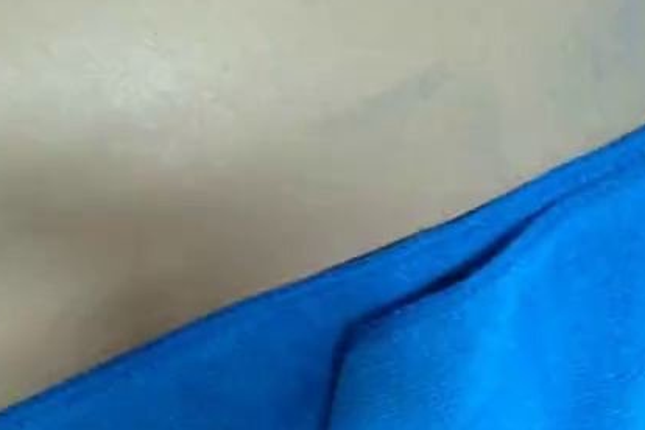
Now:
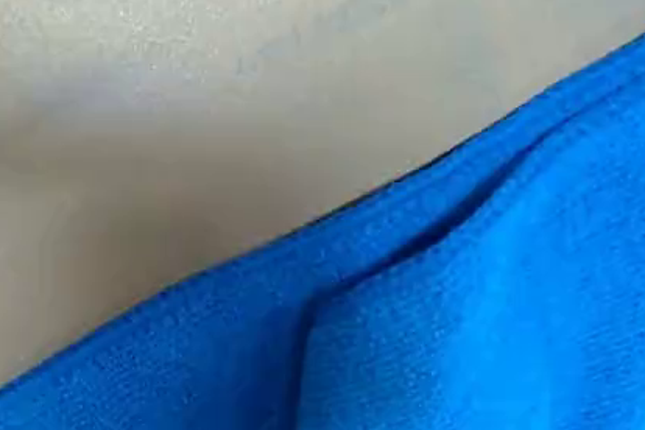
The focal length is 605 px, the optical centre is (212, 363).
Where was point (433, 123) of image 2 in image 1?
[460, 188]
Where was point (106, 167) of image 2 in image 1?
[194, 197]
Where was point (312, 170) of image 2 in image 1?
[360, 216]
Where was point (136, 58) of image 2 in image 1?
[230, 112]
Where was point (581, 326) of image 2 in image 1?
[571, 365]
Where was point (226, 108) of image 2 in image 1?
[297, 159]
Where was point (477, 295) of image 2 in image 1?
[490, 328]
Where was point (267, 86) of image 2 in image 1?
[331, 145]
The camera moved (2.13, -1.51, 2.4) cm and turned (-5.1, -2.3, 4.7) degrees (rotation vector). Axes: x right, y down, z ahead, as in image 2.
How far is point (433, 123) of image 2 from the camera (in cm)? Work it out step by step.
Match in image 1: (460, 188)
Lens distortion: small
With the camera's turn undone = (460, 188) rotated by (5.1, 2.3, -4.7) degrees = (479, 102)
Shift in x = 479 − 433 = 46 px
Pixels from centre = 479 − 212 = 267 px
Depth = (focal length × move right − pixels from centre × move ahead) / shift = (605 × 2.13 − 267 × 2.4) / 46 = (1288.65 − 640.8) / 46 = 647.85 / 46 = 14.1 cm
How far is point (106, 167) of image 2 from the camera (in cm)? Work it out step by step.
Match in image 1: (194, 197)
Lens distortion: small
With the camera's turn undone = (194, 197) rotated by (5.1, 2.3, -4.7) degrees = (202, 139)
Shift in x = 202 − 106 = 96 px
Pixels from centre = 202 − 212 = -10 px
Depth = (focal length × move right − pixels from centre × move ahead) / shift = (605 × 2.13 − (-10) × 2.4) / 96 = (1288.65 − (-24)) / 96 = 1312.65 / 96 = 13.7 cm
